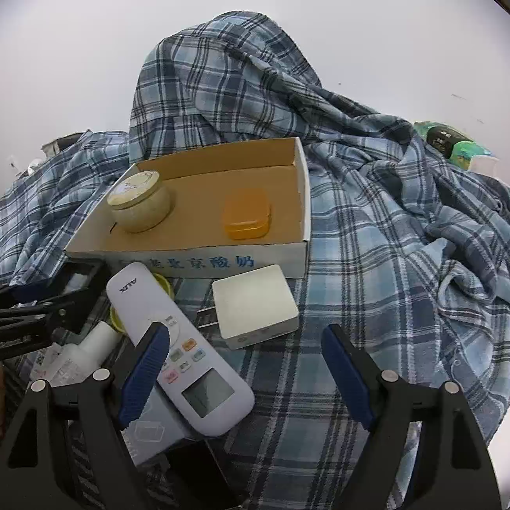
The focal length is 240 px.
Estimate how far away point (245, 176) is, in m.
0.290
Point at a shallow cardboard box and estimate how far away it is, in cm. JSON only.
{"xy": [204, 259], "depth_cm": 17.3}
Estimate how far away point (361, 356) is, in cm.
8.0
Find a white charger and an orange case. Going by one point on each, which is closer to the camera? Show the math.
White charger: at (254, 303), depth ≈ 14.8 cm
Orange case: at (246, 218), depth ≈ 21.0 cm
Comparison: 14.8 < 21.0
Closer: white charger
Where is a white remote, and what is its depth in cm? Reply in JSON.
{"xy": [181, 354], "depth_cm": 13.3}
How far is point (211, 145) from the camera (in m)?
0.307
